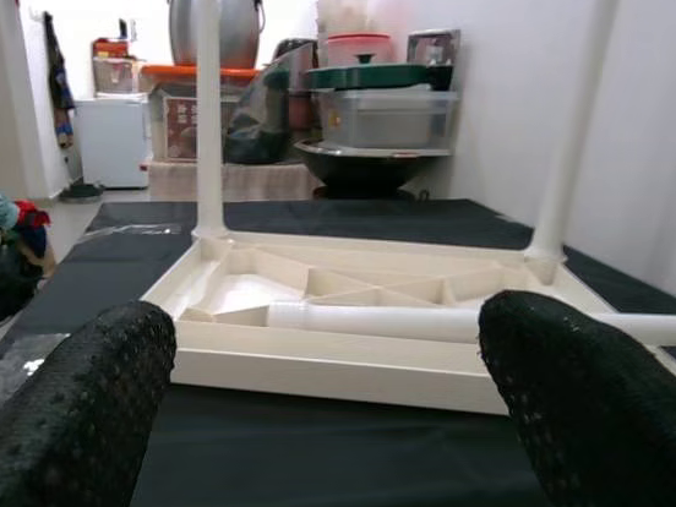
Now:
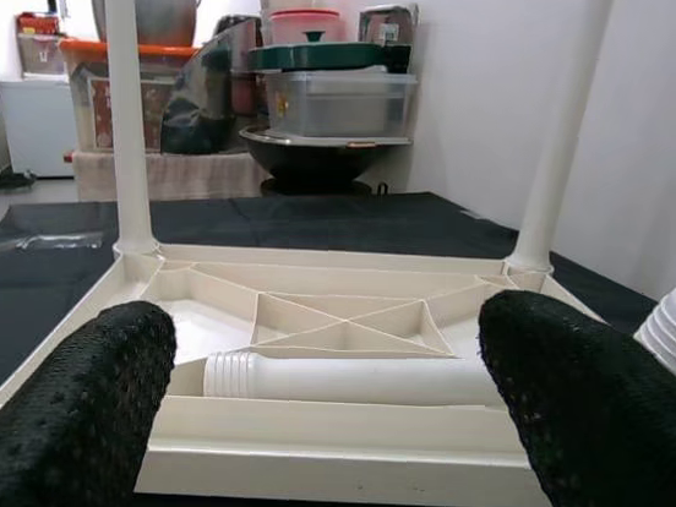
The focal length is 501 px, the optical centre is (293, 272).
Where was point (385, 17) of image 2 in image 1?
[431, 40]
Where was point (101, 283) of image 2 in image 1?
[183, 259]
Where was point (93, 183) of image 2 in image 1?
[164, 189]
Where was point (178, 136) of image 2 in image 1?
[239, 148]
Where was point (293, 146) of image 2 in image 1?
[343, 156]
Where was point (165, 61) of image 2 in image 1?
[230, 82]
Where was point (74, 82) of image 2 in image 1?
[151, 100]
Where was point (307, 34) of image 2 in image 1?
[359, 57]
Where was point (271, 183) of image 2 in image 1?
[323, 190]
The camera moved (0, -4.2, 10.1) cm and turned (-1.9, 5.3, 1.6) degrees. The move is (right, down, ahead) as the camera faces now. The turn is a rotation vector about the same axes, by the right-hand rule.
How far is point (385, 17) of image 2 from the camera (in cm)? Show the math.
Match in image 1: (431, 40)
Lens distortion: small
Corrected for the turn = (431, 40) rotated by (1.9, -5.3, -1.6) degrees = (377, 21)
Parallax in x = 377 - 385 = -8 px, too small to triangulate
Depth: about 107.0 cm
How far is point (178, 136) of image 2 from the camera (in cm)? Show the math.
Match in image 1: (239, 148)
Lens distortion: small
Corrected for the turn = (239, 148) rotated by (1.9, -5.3, -1.6) degrees = (187, 130)
Parallax in x = 187 - 178 = 9 px, too small to triangulate
Depth: about 115.3 cm
